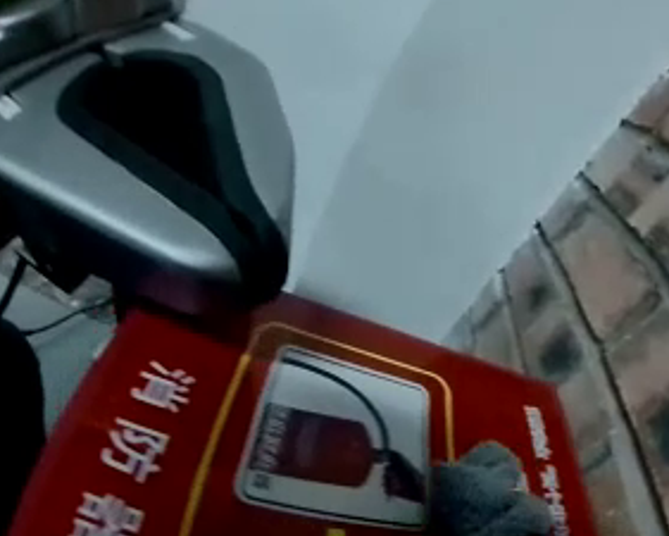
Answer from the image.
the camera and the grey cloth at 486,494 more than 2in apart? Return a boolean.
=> True
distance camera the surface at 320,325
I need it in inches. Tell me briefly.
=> Looks like 6.1in.
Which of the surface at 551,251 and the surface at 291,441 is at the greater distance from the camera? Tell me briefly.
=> Probably the surface at 551,251.
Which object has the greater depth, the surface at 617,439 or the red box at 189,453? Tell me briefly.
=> The surface at 617,439, by depth.
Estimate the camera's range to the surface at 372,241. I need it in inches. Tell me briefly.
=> 15.5in, roughly.
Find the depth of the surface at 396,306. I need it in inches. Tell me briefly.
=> Estimated at 16.6in.
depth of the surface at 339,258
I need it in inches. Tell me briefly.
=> It's about 16.5in away.
